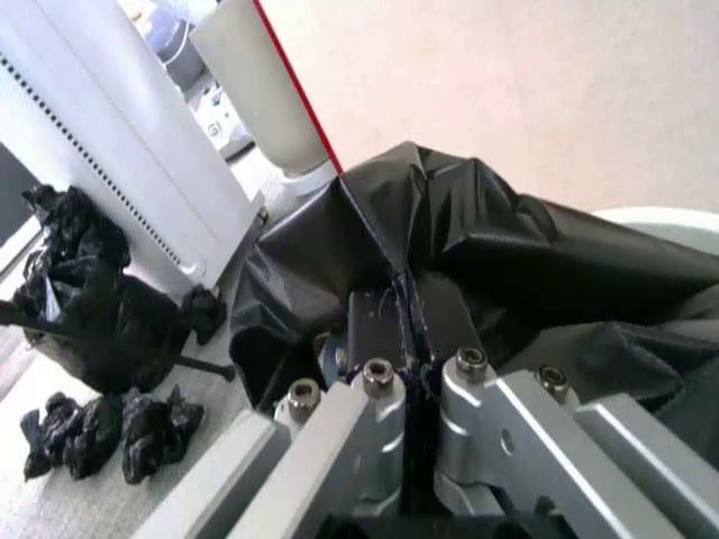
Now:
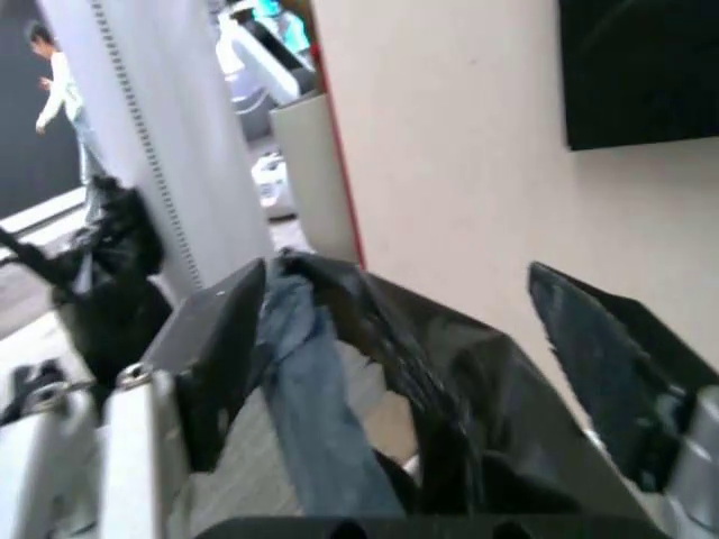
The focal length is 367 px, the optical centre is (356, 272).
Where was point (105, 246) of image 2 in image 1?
[61, 261]
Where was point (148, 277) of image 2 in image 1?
[121, 272]
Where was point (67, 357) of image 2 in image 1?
[67, 387]
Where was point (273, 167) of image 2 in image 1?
[216, 102]
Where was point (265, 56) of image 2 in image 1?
out of view
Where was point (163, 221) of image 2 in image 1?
[115, 209]
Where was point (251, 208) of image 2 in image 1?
[206, 156]
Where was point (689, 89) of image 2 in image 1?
out of view
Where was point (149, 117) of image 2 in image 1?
[59, 99]
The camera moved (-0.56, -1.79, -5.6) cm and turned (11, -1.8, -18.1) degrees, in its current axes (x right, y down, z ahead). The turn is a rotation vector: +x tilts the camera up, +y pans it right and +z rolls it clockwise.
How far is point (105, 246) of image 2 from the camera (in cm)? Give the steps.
Same point in image 1: (61, 261)
Lens distortion: small
With the camera's turn undone = (61, 261) rotated by (-11, 1.8, 18.1) degrees = (89, 243)
Disparity in x = 89 - 105 = -16 px
Pixels from centre = 89 - 356 = -267 px
Depth = (focal length * move right - pixels from centre * move ahead) / disparity = (367 * (-0.56) - (-267) * (-5.6)) / (-16) = (-205.52 - 1495.2) / (-16) = -1700.72 / (-16) = 106.3 cm
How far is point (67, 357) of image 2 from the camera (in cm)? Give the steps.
Same point in image 1: (67, 387)
Lens distortion: small, but non-square pixels can throw off triangulation
Depth by eye: about 155.1 cm
